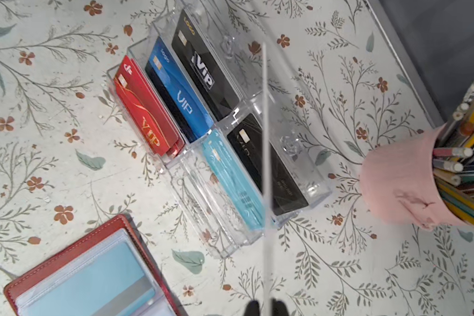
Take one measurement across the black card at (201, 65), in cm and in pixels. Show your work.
True size ≈ 8.5 cm
Endpoints: (177, 25), (230, 112)
Apparent size = √((230 − 177)² + (112 − 25)²) = 102 px
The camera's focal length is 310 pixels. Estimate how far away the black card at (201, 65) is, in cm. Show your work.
Distance from the camera = focal length × true size / apparent size = 310 × 8.5 / 102 = 25.8 cm
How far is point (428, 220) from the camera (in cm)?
30.2
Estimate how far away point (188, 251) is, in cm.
31.2
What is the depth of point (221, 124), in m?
0.29
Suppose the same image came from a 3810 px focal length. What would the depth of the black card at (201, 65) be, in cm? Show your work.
Distance from the camera = focal length × true size / apparent size = 3810 × 8.5 / 102 = 317.5 cm
